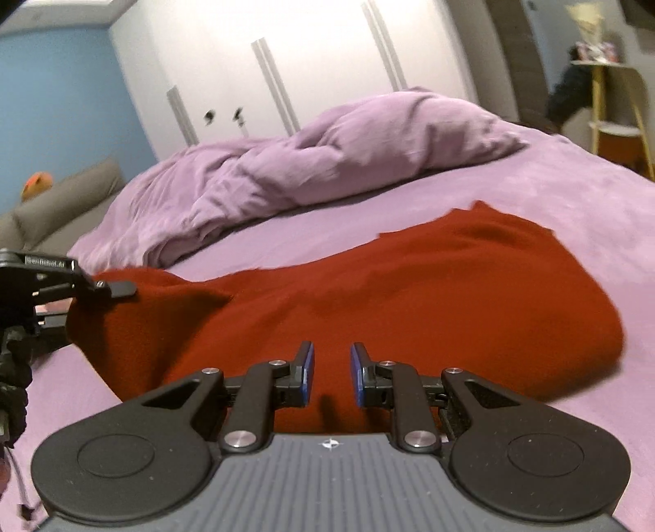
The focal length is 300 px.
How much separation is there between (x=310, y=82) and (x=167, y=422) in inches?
86.50

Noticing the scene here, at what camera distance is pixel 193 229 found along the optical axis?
66.7cm

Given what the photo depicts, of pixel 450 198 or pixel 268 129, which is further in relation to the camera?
pixel 268 129

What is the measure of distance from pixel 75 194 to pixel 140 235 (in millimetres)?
1092

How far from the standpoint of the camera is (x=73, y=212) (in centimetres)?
121.0

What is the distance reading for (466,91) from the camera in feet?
5.329

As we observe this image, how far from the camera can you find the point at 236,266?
499 mm

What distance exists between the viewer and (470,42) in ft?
8.038

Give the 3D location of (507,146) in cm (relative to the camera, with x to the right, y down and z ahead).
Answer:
(33.8, -24.9, 47.1)

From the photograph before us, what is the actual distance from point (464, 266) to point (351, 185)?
0.351 metres

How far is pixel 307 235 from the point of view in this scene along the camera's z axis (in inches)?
19.36

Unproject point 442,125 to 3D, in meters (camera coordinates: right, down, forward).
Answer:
(0.201, -0.272, 0.472)

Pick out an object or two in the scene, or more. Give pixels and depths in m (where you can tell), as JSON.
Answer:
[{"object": "lilac bed sheet", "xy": [573, 213], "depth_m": 0.260}, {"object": "dark red knit garment", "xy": [409, 295], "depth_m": 0.244}, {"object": "yellow chair", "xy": [614, 107]}, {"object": "white wardrobe", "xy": [287, 61], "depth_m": 1.703}, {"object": "crumpled lilac duvet", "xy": [311, 164], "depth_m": 0.552}, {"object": "grey sofa", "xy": [62, 205]}]

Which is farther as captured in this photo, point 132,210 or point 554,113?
point 554,113

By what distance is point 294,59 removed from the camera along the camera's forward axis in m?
1.686

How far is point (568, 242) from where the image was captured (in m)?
0.232

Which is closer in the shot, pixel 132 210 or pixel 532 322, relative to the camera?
pixel 532 322

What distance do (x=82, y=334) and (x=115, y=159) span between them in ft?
6.680
